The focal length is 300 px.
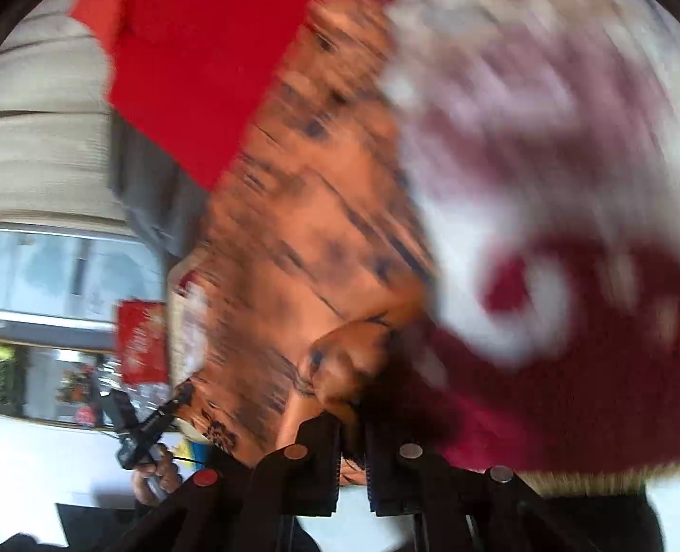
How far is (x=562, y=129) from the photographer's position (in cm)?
8.4

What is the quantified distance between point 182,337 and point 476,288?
920 mm

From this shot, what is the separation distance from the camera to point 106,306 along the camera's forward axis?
1089mm

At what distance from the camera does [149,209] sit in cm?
87.0

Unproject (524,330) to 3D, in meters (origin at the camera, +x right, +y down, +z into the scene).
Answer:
(0.070, 0.019, 0.095)

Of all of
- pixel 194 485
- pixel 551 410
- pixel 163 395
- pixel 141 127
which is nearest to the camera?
pixel 194 485

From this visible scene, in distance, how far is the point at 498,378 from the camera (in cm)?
10.0

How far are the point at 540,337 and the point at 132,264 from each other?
62.27 inches

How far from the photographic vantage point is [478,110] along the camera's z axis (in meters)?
0.116

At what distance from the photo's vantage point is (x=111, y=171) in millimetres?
779

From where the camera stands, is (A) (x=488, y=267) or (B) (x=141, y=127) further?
(B) (x=141, y=127)

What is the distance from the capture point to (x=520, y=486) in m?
0.052

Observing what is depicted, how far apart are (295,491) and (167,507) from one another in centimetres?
3.7

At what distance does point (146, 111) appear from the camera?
1.695ft

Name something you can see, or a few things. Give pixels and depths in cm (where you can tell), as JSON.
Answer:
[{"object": "glass-fronted cabinet", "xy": [56, 271]}, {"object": "red box", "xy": [142, 338], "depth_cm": 87.5}]

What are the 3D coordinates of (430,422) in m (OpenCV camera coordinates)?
(0.041, 0.066, 0.117)

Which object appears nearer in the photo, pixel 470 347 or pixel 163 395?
pixel 470 347

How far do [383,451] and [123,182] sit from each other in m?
1.145
